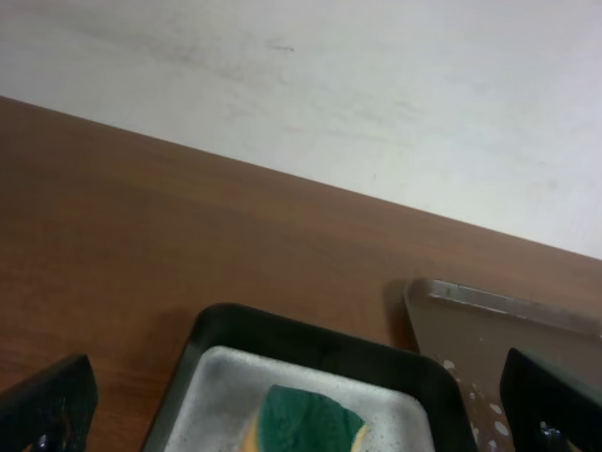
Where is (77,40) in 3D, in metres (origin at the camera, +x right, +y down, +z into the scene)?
(-0.301, -0.250, 0.551)

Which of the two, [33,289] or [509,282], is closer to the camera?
[33,289]

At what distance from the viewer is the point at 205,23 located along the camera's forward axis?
0.537 metres

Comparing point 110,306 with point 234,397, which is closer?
point 234,397

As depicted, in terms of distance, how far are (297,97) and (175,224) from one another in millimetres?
262

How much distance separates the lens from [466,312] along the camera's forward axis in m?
0.442

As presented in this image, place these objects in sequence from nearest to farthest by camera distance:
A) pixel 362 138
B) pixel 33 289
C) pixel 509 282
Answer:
pixel 33 289 → pixel 509 282 → pixel 362 138

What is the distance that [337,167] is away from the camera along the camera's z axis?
0.627 m

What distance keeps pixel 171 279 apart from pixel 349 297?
0.171 m

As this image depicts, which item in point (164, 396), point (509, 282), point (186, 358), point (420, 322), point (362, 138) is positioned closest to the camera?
point (164, 396)

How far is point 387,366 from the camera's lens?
0.307 meters

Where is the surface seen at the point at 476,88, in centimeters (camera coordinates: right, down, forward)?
(24.1, -18.8, 56.4)

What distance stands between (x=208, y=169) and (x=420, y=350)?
364mm

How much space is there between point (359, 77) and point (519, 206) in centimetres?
32.8

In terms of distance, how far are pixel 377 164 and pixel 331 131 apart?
86 mm

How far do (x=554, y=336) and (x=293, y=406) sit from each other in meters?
0.348

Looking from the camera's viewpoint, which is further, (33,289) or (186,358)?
(33,289)

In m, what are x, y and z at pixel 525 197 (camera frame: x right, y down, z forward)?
(0.349, -0.044, 0.640)

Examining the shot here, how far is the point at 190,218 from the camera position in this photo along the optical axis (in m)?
0.452

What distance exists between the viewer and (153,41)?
1.801 ft

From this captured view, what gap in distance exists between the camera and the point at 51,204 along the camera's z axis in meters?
0.405

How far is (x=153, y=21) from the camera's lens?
537 millimetres

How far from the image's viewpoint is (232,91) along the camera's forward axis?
22.76 inches
